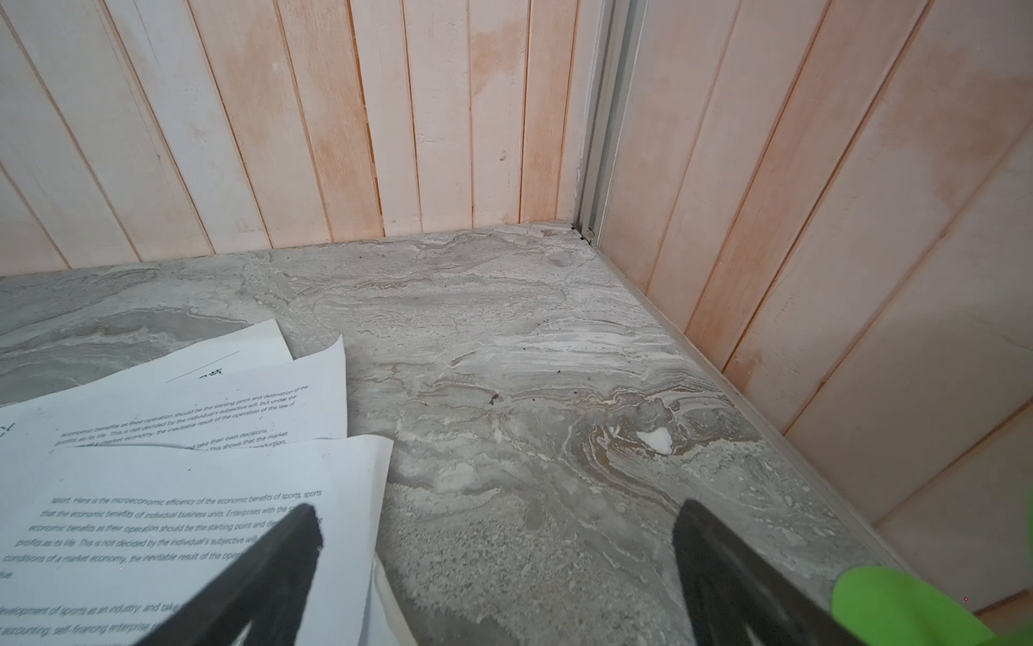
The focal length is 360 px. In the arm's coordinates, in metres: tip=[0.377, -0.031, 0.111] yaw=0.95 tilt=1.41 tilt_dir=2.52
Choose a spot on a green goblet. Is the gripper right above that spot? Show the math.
Green goblet: at (905, 610)
Spot straight below the gripper: below the image
Gap right in the image ≈ 0.189 m
Gap up in the image ≈ 0.011 m
Image right, in the arm's axes = (cos(yaw), sin(yaw)) = (cos(0.95), sin(0.95)) = (0.582, 0.813)
Image up, in the arm's axes = (-sin(yaw), cos(yaw)) = (-0.813, 0.582)
Move = gap right · image right + gap up · image up = 0.189 · (0.582, 0.813) + 0.011 · (-0.813, 0.582) = (0.101, 0.160) m
Goal = tip + move = (0.377, -0.031) + (0.101, 0.160) = (0.478, 0.129) m
Length of the move = √(0.101² + 0.160²) = 0.189 m
Lined up (within 0.02 m)? 0.189 ≥ 0.02, so no
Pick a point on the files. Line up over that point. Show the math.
Files: at (167, 504)
Spot straight below the gripper: below the image
Gap right in the image ≈ -0.174 m
Gap up in the image ≈ 0.058 m
Image right, in the arm's axes = (cos(yaw), sin(yaw)) = (cos(0.95), sin(0.95)) = (0.582, 0.813)
Image up, in the arm's axes = (-sin(yaw), cos(yaw)) = (-0.813, 0.582)
Move = gap right · image right + gap up · image up = -0.174 · (0.582, 0.813) + 0.058 · (-0.813, 0.582) = (-0.148, -0.108) m
Goal = tip + move = (0.377, -0.031) + (-0.148, -0.108) = (0.229, -0.139) m
Length of the move = √((-0.148)² + (-0.108)²) = 0.183 m
Lined up already (within 0.02 m)? 0.183 ≥ 0.02, so no
